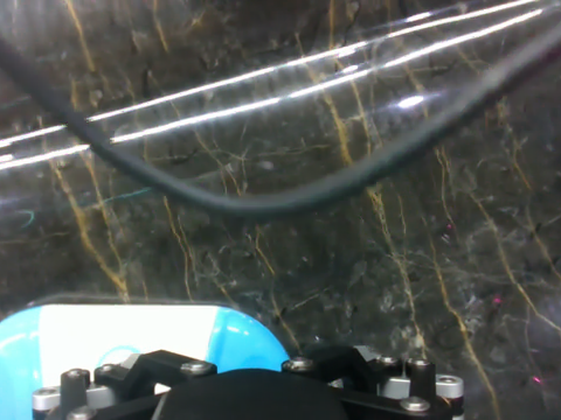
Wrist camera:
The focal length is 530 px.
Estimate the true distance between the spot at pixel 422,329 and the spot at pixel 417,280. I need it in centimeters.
3

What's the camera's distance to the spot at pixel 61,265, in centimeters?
28

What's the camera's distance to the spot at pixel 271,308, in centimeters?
29

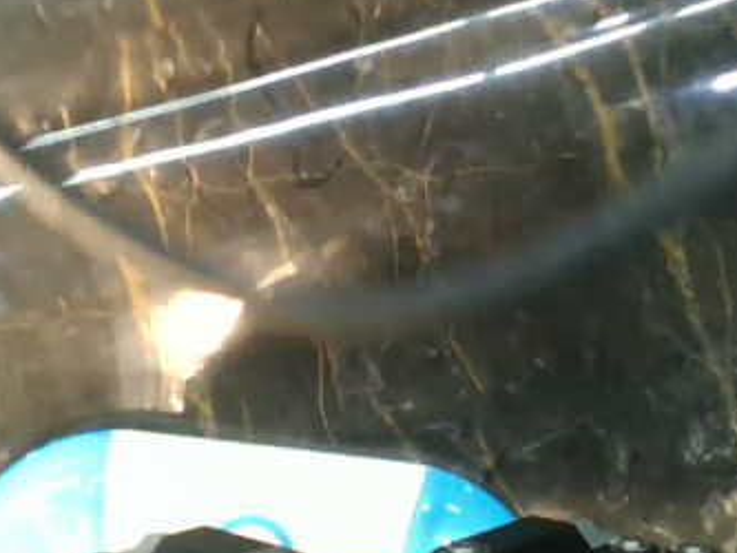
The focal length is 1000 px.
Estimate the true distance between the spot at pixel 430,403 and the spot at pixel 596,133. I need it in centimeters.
9

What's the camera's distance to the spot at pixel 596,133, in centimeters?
29

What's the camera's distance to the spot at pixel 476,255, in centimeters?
29

